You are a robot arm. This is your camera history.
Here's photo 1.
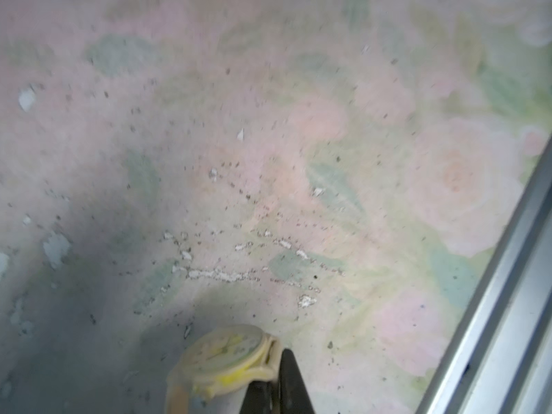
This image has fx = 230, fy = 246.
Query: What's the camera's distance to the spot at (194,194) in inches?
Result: 5.6 inches
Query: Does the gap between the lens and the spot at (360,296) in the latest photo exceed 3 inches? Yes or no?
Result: Yes
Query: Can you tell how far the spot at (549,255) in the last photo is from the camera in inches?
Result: 6.2 inches
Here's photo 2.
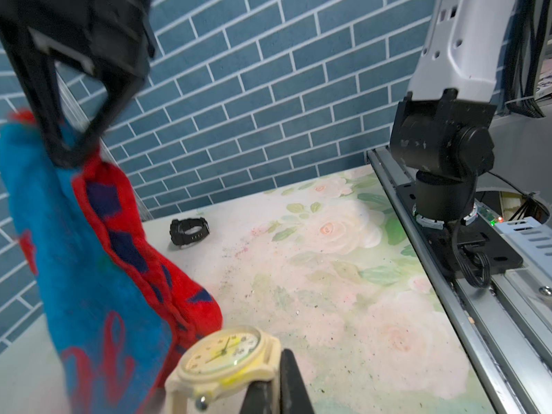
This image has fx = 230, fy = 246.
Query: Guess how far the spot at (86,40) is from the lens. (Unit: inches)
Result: 4.7 inches
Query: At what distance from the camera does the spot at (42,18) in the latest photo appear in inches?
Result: 4.6 inches
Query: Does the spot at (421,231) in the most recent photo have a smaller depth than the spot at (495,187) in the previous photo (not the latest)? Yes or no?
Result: No
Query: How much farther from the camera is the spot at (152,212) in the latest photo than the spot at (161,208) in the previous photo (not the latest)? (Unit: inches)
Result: 25.2 inches
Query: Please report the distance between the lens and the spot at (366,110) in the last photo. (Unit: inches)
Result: 21.4 inches
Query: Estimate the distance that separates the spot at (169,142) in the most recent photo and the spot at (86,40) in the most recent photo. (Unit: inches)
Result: 22.7 inches
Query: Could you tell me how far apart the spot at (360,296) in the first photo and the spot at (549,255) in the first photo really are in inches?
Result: 5.5 inches
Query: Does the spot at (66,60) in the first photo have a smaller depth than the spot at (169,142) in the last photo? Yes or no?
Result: Yes
